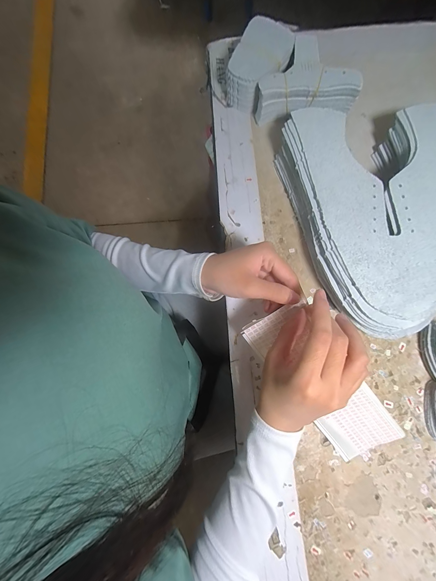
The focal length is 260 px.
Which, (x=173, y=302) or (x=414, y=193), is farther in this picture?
(x=173, y=302)

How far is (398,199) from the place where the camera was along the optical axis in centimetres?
30.4

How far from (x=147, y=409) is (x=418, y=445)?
32.8 cm

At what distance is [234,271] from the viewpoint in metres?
0.254

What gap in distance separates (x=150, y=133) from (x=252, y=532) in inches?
63.43

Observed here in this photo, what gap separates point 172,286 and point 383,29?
520 millimetres

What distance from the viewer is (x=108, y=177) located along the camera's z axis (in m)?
1.309

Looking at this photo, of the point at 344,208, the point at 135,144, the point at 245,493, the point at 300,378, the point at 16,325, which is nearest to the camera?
the point at 16,325

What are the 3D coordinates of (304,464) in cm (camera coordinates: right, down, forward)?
(10.2, 20.6, 30.4)

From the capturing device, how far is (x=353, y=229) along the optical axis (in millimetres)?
299

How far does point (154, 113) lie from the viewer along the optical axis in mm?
1398

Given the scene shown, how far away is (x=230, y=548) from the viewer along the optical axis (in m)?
0.242

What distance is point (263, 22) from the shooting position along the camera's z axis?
0.346 m

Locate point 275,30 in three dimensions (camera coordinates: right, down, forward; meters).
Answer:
(0.077, -0.351, 0.346)

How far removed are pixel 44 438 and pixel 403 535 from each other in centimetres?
39.4

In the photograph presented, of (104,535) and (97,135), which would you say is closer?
(104,535)

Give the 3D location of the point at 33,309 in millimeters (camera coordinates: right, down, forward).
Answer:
(-118, 12, 164)

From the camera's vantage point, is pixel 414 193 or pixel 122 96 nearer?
pixel 414 193

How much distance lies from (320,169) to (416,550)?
452 mm

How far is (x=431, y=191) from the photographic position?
11.98 inches

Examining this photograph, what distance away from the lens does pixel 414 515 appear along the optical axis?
0.295 m

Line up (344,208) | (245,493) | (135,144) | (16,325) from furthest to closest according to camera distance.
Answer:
(135,144)
(344,208)
(245,493)
(16,325)

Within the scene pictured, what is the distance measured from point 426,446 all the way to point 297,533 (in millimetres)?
184
